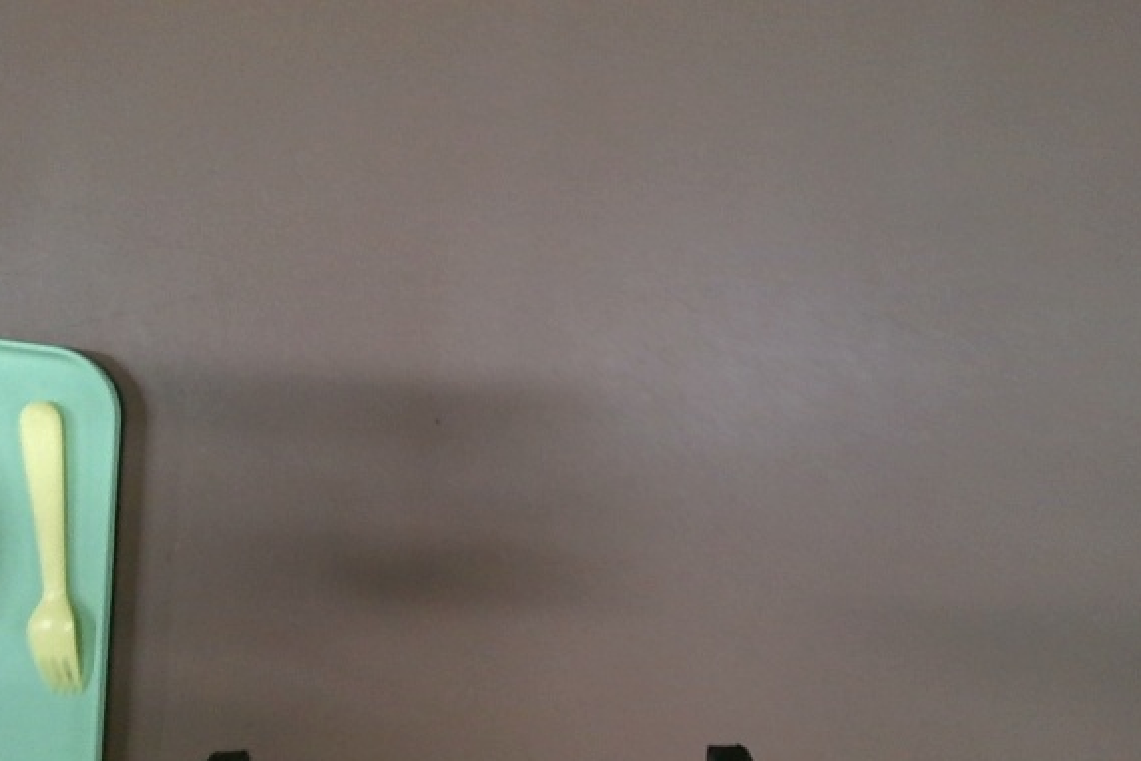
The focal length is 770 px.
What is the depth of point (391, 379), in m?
0.39
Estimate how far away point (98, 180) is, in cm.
38.6
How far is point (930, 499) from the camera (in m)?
0.38
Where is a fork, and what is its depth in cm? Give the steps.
Position in the image: (52, 626)
Edge pixels: (36, 403), (57, 691)
Span in the image = √((57 - 36)² + (691 - 403)²) = 289 px
Physical span ≈ 15.6 cm
Depth = focal length × physical span / span in the image = 770 × 15.6 / 289 = 41.6 cm
